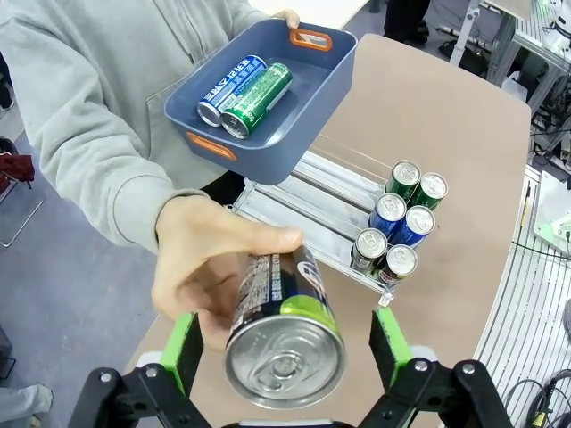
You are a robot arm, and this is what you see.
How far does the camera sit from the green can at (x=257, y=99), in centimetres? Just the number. 44.5
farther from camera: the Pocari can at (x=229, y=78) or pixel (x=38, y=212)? pixel (x=38, y=212)
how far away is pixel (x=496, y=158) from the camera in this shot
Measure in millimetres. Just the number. 699
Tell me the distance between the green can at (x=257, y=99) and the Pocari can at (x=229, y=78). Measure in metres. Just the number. 0.066
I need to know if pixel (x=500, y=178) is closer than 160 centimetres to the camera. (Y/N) Y.
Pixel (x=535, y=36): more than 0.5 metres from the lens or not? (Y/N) Y.
